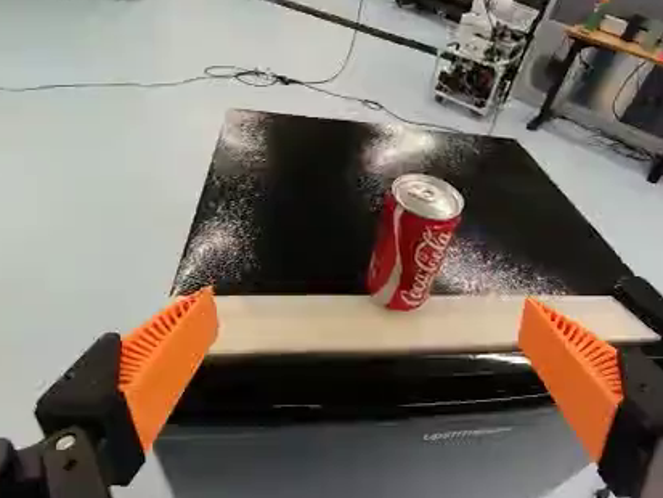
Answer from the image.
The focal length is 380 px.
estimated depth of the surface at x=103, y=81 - 221.5 cm
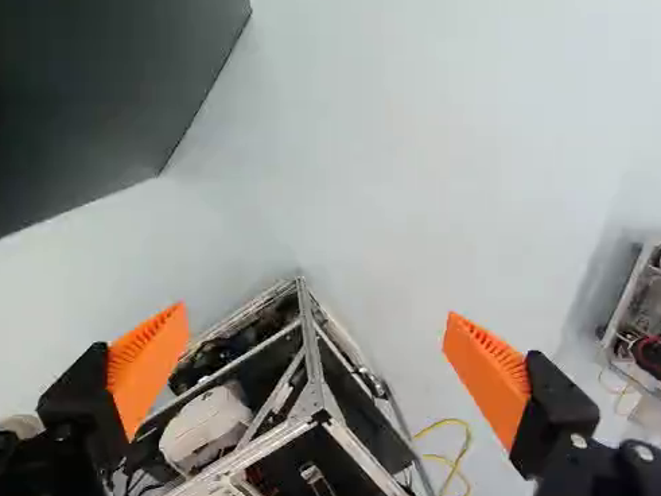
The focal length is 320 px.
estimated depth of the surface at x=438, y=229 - 106.0 cm
